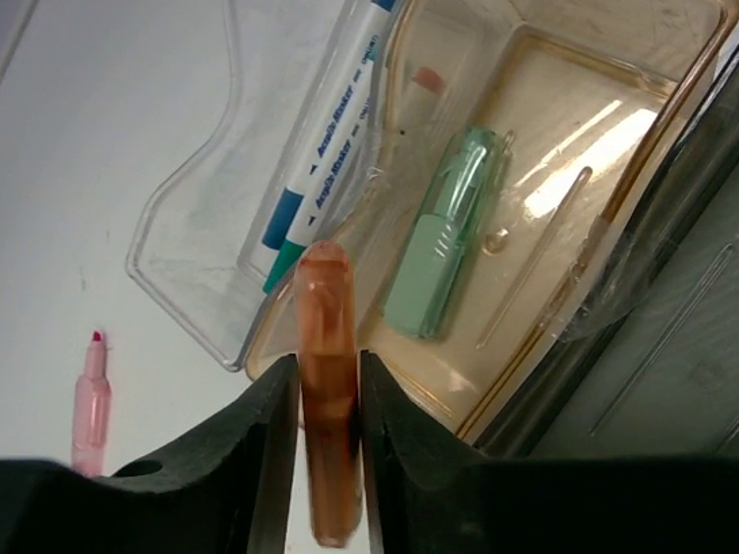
* **range to the spot at pixel x=213, y=323 (centimeters):** 29.2
* **the spot at pixel x=277, y=109 to the spot at pixel x=82, y=381 dist (centimeters):** 23.6
* **depth reading for the spot at pixel x=82, y=381 (centimeters):** 35.9
* **distance camera to the spot at pixel x=208, y=466 (centimeters):** 7.3
